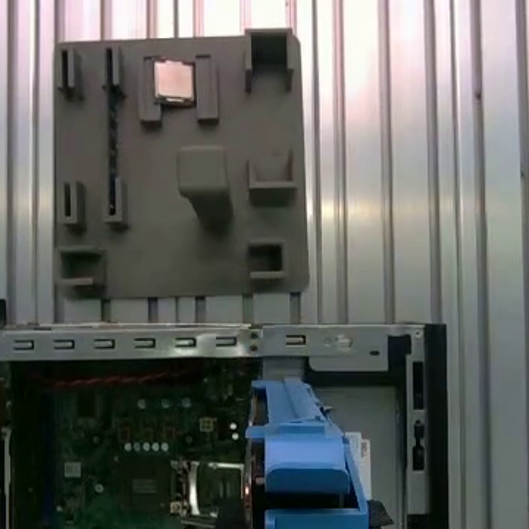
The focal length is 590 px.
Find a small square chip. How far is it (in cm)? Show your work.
Position in the image: (175, 83)
Edges: (174, 60), (174, 105)
Span in pixels = 105 - 60 = 45 px
Real span ≈ 3.7 cm
Distance = focal length * real span / span in pixels = 590 * 3.7 / 45 = 48.5 cm
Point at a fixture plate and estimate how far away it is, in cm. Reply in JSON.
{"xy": [181, 163], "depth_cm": 34.9}
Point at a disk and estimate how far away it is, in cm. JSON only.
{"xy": [306, 516], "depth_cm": 12.0}
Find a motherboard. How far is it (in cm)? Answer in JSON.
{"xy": [131, 460], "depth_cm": 46.8}
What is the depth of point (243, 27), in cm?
50.5
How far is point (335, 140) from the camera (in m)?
0.50
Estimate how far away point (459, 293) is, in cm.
49.8
